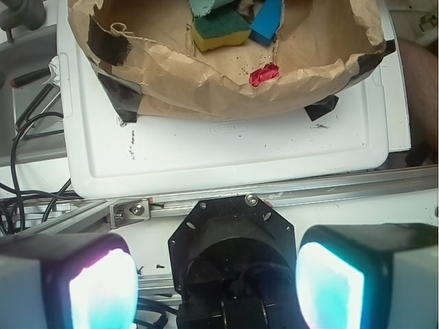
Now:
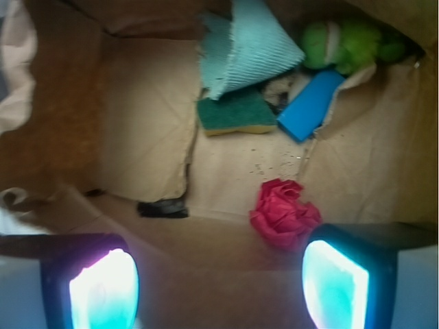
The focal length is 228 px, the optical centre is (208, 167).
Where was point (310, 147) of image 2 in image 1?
[275, 45]
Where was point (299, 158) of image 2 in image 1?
[270, 57]
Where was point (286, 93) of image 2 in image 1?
[252, 9]
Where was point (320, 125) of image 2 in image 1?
[279, 26]
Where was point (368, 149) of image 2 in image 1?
[313, 41]
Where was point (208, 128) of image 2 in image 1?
[206, 37]
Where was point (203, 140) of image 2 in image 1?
[200, 55]
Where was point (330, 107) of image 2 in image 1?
[282, 13]
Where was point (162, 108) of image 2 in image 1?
[165, 39]
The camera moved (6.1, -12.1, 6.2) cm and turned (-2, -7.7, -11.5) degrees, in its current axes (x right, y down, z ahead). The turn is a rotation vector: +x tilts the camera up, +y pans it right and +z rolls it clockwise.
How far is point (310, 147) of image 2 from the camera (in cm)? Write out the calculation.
Match in image 1: (275, 45)
Lens distortion: small
Without the rotation = (275, 45) rotated by (2, 7.7, 11.5) degrees = (338, 47)
Disparity in y = 47 - 147 = -100 px
Pixels from centre = 47 - 167 = -120 px
Depth = (focal length * move down - pixels from centre * move ahead) / disparity = (228 * (-12.1) - (-120) * 6.2) / (-100) = (-2758.8 - (-744)) / (-100) = -2014.8 / (-100) = 20.1 cm
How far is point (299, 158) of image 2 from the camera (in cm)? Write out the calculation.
Match in image 1: (270, 57)
Lens distortion: small
Without the rotation = (270, 57) rotated by (2, 7.7, 11.5) degrees = (329, 60)
Disparity in y = 60 - 158 = -98 px
Pixels from centre = 60 - 167 = -107 px
Depth = (focal length * move down - pixels from centre * move ahead) / disparity = (228 * (-12.1) - (-107) * 6.2) / (-98) = (-2758.8 - (-663.4)) / (-98) = -2095.4 / (-98) = 21.4 cm
